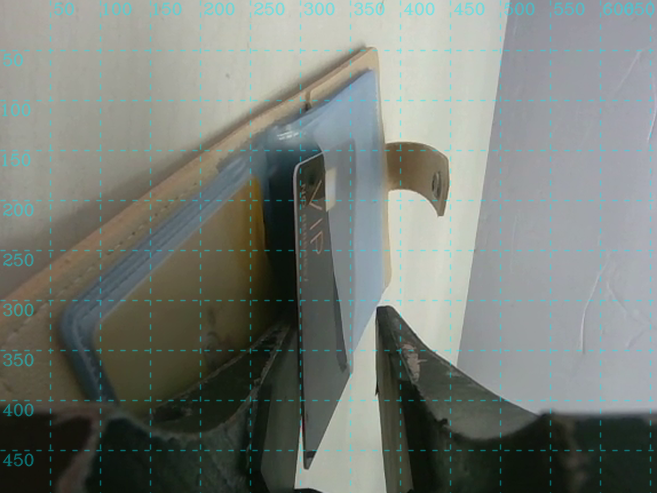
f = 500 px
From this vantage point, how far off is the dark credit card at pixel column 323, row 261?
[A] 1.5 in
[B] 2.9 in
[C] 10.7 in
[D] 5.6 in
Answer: [D] 5.6 in
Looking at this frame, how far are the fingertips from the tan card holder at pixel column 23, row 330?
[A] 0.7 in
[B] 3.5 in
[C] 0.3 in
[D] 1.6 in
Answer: [B] 3.5 in
